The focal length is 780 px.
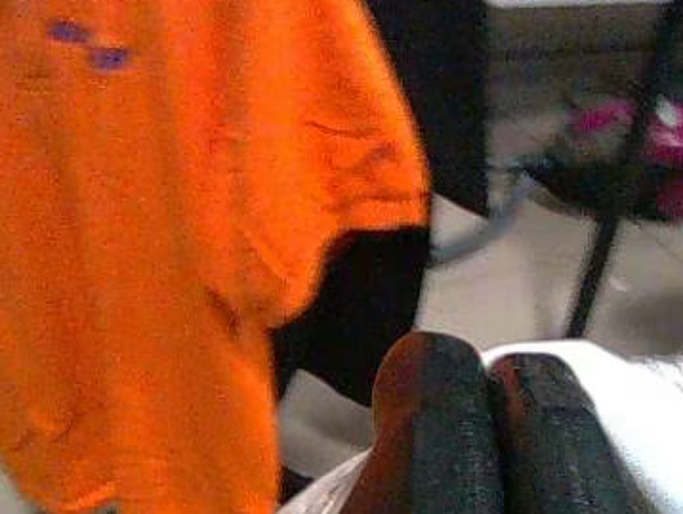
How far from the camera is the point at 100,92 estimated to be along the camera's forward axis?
418 mm

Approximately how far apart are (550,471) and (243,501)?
55.2 cm

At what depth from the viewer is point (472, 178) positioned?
0.598m

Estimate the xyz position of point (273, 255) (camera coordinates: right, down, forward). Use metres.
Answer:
(-0.035, -0.001, 0.416)

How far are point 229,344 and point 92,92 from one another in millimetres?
166

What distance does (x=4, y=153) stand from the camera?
492 mm

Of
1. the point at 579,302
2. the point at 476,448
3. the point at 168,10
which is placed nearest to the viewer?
the point at 476,448

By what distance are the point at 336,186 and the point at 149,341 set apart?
16.8 centimetres

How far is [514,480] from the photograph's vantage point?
0.067 m

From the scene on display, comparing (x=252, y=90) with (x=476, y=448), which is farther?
(x=252, y=90)

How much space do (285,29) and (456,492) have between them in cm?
33.3

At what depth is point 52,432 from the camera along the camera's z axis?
64.2 centimetres

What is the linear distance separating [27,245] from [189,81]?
0.205 m

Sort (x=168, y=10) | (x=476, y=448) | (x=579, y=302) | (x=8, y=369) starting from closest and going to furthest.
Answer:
(x=476, y=448)
(x=168, y=10)
(x=8, y=369)
(x=579, y=302)

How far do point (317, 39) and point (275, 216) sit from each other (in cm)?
9.1

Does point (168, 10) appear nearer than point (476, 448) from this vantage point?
No

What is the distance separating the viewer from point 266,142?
39.2 centimetres

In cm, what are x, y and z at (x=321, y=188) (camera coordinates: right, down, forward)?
(-1.0, -3.6, 41.9)

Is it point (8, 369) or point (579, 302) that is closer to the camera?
point (8, 369)

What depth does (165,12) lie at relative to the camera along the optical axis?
1.246 feet

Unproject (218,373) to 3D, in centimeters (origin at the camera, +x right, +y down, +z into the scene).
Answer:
(-7.7, 7.4, 50.0)

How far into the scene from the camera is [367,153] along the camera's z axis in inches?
15.89

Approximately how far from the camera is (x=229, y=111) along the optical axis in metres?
0.394
